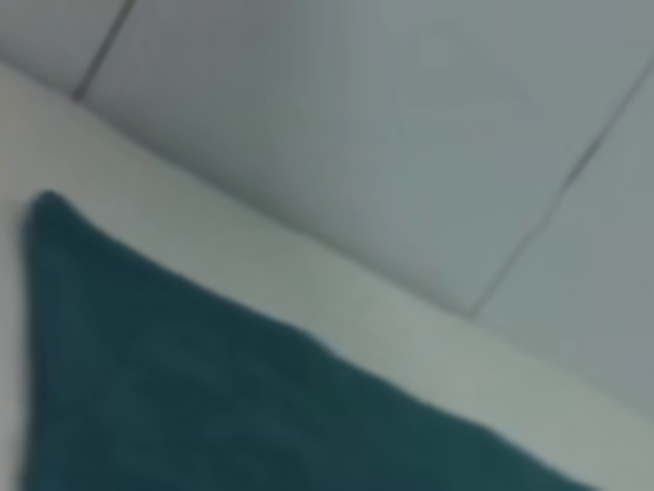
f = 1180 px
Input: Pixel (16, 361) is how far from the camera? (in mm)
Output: about 470 mm
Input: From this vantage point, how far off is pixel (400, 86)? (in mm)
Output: about 976 mm
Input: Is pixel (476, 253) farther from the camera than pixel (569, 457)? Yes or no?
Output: yes
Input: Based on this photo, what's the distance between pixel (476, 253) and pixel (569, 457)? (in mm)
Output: about 254 mm
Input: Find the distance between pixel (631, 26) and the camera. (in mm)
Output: about 1004 mm
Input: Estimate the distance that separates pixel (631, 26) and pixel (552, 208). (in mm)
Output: about 164 mm
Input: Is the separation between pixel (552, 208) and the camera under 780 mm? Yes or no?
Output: no
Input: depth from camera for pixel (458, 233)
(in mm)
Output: about 1038 mm
